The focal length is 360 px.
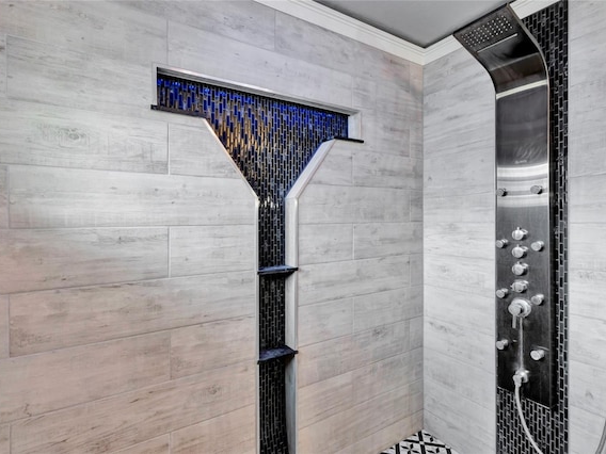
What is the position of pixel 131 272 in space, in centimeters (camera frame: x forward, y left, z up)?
(129, 61, -16)

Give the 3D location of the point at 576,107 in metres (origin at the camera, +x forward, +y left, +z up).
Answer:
(1.46, -1.13, 0.50)

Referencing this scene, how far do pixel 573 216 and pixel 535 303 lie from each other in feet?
1.32

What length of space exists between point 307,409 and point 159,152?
1.34 meters

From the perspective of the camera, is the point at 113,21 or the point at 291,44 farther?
the point at 291,44

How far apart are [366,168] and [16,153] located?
1.46 m

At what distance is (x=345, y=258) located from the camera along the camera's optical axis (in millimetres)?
1830

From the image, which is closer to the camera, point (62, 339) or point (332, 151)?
point (62, 339)

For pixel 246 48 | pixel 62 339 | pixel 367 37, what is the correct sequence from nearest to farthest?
pixel 62 339
pixel 246 48
pixel 367 37

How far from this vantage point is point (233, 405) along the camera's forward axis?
1.50 metres

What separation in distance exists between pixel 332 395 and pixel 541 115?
163 cm

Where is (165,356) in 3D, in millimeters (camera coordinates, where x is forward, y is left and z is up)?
(1355, 518, -490)

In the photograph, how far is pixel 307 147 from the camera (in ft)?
5.87

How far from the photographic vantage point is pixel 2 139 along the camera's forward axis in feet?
3.58

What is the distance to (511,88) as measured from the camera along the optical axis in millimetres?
1632

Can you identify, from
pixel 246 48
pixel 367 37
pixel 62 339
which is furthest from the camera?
pixel 367 37

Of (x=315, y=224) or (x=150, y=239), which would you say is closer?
(x=150, y=239)

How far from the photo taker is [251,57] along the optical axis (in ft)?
5.02

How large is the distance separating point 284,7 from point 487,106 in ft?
3.62

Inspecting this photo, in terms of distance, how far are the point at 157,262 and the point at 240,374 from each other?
597 millimetres

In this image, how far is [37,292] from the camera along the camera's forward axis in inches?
45.0

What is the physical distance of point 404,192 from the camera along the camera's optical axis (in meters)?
2.06

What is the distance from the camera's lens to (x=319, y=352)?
1.75m
